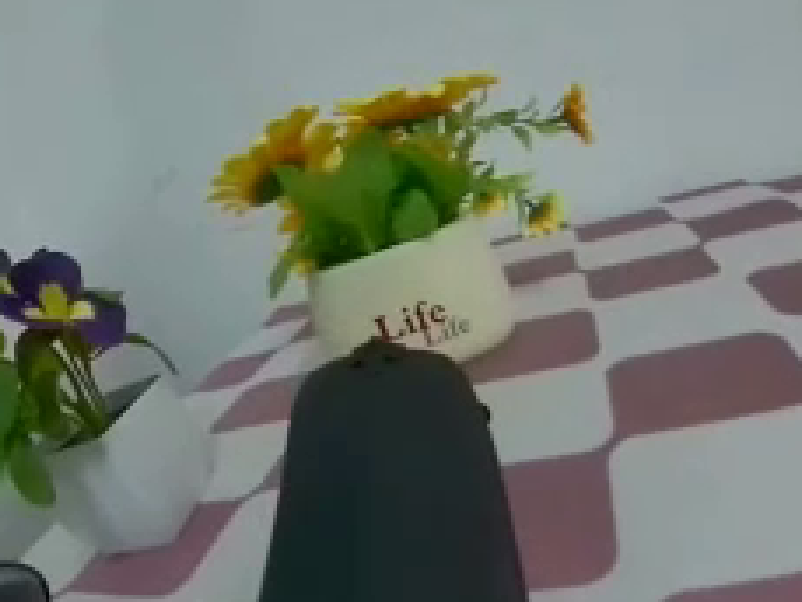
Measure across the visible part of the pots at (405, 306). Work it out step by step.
Real size ~ 11.3 cm
Edge pixels: (315, 337), (501, 275)
Apparent size = sqrt((501 - 315)**2 + (337 - 275)**2) = 196 px
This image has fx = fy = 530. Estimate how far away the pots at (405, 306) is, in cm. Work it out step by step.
Depth = focal length * real size / apparent size = 530 * 11.3 / 196 = 30.6 cm
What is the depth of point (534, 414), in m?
0.231
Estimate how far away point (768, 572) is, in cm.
12.2
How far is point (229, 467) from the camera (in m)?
0.287
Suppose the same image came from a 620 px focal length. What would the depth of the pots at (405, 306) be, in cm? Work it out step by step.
Depth = focal length * real size / apparent size = 620 * 11.3 / 196 = 35.7 cm
